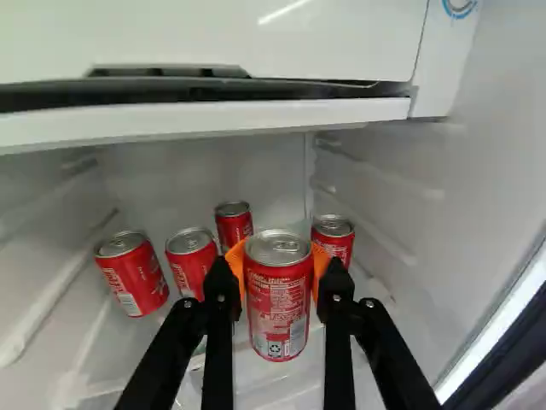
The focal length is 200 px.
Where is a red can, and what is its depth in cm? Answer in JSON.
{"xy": [125, 258], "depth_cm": 22.6}
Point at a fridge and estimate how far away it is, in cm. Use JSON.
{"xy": [389, 114], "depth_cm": 16.3}
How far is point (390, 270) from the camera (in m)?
0.280
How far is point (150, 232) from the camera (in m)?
0.405
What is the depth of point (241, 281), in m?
0.147
